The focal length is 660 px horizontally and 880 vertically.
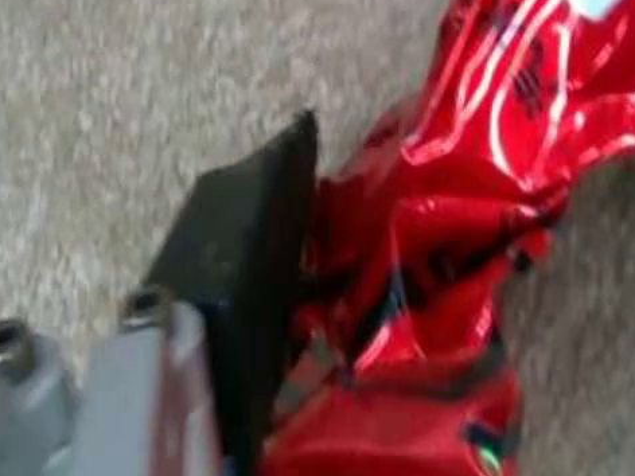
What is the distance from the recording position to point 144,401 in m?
0.074

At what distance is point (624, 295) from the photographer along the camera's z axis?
0.119m

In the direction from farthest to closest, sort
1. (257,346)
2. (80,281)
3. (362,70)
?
(80,281), (362,70), (257,346)

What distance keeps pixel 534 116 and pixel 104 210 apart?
11.5cm

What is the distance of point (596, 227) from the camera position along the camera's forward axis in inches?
4.77

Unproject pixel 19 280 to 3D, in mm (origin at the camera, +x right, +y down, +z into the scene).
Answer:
(-75, 7, 184)

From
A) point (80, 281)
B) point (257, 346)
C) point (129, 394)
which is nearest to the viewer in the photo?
point (129, 394)

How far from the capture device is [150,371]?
77 millimetres

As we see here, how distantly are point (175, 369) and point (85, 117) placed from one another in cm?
10.8

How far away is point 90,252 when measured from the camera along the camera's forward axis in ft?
0.573

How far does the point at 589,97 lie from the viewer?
0.094 m

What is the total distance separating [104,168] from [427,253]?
10.0 cm

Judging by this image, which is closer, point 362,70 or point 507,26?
point 507,26

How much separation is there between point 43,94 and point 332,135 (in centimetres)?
8.2

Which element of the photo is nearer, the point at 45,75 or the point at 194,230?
the point at 194,230

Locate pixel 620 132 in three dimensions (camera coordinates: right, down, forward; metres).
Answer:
(0.047, -0.012, 0.094)

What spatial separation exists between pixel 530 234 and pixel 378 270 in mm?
25

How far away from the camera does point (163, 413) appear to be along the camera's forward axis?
0.076 metres

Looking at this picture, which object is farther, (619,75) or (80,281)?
(80,281)

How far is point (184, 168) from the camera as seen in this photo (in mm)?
162

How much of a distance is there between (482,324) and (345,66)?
61 millimetres

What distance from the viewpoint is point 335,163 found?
14.5 cm

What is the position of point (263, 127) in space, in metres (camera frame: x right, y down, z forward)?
(-0.012, -0.019, 0.153)
